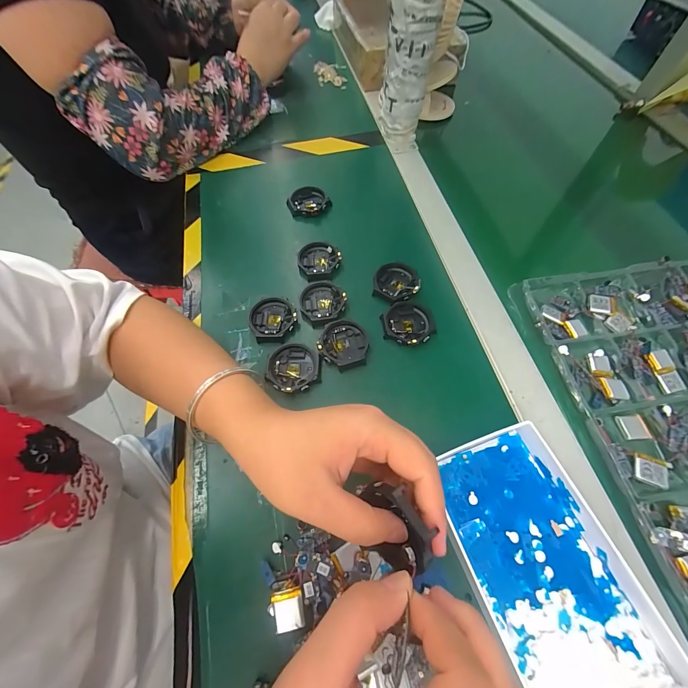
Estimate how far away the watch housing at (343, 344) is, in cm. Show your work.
Edges: (316, 344), (369, 344)
Actual size ~ 5.3 cm
Size in pixels = 369 - 316 = 53 px
Focal length ~ 310 px
Depth = focal length * actual size / size in pixels = 310 * 5.3 / 53 = 31.0 cm
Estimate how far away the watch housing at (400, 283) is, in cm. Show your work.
Edges: (373, 283), (421, 283)
Actual size ~ 5.3 cm
Size in pixels = 421 - 373 = 48 px
Depth = focal length * actual size / size in pixels = 310 * 5.3 / 48 = 34.2 cm
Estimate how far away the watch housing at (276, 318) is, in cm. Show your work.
Edges: (248, 319), (297, 319)
Actual size ~ 5.1 cm
Size in pixels = 297 - 248 = 49 px
Depth = focal length * actual size / size in pixels = 310 * 5.1 / 49 = 32.3 cm
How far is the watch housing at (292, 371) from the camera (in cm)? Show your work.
Edges: (266, 368), (320, 368)
Actual size ~ 5.2 cm
Size in pixels = 320 - 266 = 54 px
Depth = focal length * actual size / size in pixels = 310 * 5.2 / 54 = 29.9 cm
